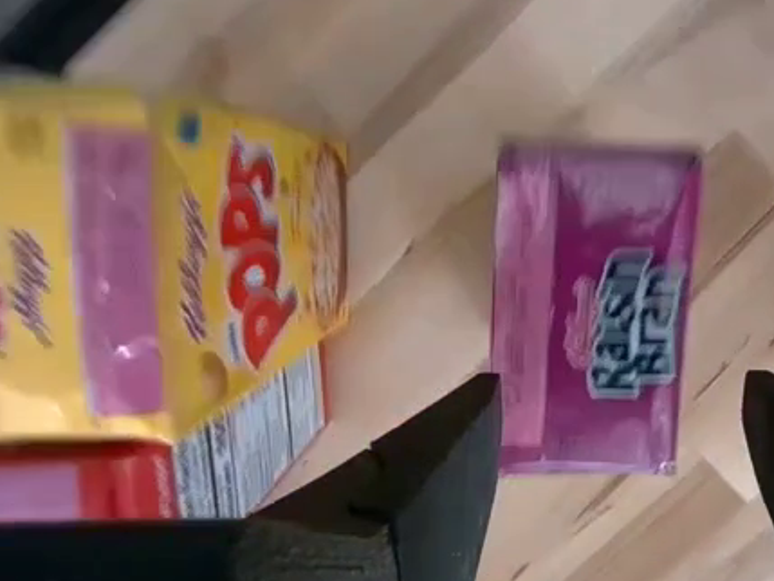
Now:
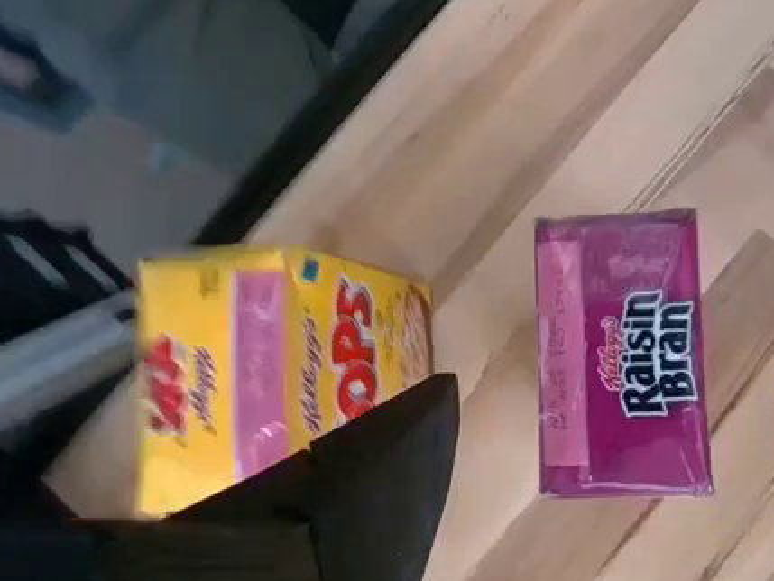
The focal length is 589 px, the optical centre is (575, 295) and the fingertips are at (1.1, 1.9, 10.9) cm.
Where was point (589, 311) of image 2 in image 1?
[560, 269]
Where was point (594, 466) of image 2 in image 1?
[549, 445]
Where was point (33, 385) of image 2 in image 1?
out of view
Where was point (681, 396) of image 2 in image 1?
[656, 374]
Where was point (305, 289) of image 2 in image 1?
[182, 155]
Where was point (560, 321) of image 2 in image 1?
[524, 279]
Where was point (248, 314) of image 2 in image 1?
[93, 189]
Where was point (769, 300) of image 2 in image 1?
[731, 210]
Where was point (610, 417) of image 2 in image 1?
[573, 398]
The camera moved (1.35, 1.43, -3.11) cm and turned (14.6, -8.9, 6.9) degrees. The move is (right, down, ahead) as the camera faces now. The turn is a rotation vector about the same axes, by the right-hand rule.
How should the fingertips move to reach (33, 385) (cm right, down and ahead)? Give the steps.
Match in image 1: out of view, so can't triangulate
Estimated depth ≈ 23.9 cm
Right of the camera ≈ -22.3 cm
Down from the camera ≈ 3.7 cm
Offset = (right, down, depth) − fingertips = (-22.3, 3.7, 23.9) − (1.1, 1.9, 10.9) = (-23.4, 1.8, 13.0) cm
Is that point where the fingertips would close? no
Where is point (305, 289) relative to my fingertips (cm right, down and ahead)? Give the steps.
Match in image 1: (182, 155)
Lens distortion: small
With the camera's turn undone = (182, 155) rotated by (-14.6, 8.9, -6.9) degrees = (304, 351)
Shift in y = 351 − 289 = 62 px
Pixels from centre = 351 − 295 = 56 px
Depth = (focal length × move down − pixels from centre × move ahead) / shift = (589 × 1.43 − 56 × (-3.11)) / 62 = (842.27 − (-174.16)) / 62 = 1016.43 / 62 = 16.4 cm
Right of the camera = (x − centre x) × depth / focal length = (305 − 575) × 16.4 / 589 = -7.5 cm
Down from the camera = (y − centre y) × depth / focal length = (289 − 295) × 16.4 / 589 = -0.2 cm
Offset = (right, down, depth) − fingertips = (-7.5, -0.2, 16.4) − (1.1, 1.9, 10.9) = (-8.6, -2.1, 5.5) cm
Is that point where the fingertips would close? no
